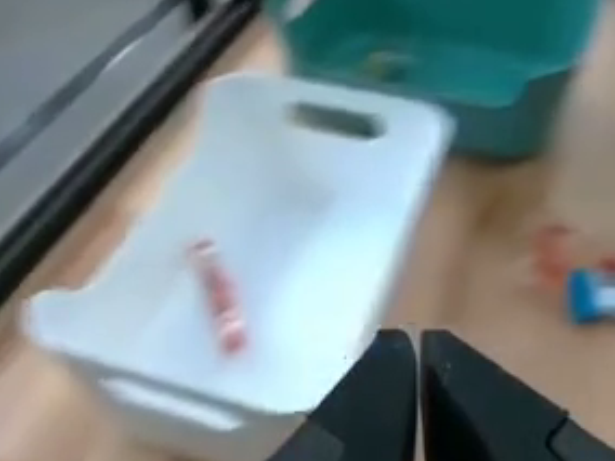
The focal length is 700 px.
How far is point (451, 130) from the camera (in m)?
0.446
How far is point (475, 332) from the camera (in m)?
0.367
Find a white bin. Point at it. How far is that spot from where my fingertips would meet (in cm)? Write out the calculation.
Where the fingertips would meet: pixel (417, 358), depth ≈ 11.0 cm
White bin: pixel (299, 185), depth ≈ 42.7 cm
Forward = object depth - fingertip depth = 42.7 - 11.0 = 31.7 cm
Right of the fingertips ≈ -4.2 cm
Down from the fingertips ≈ -5.0 cm
Total distance = sqrt(forward^2 + right^2 + down^2) = sqrt(31.7^2 + (-4.2)^2 + (-5.0)^2) = 32.4 cm
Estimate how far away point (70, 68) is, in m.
2.128
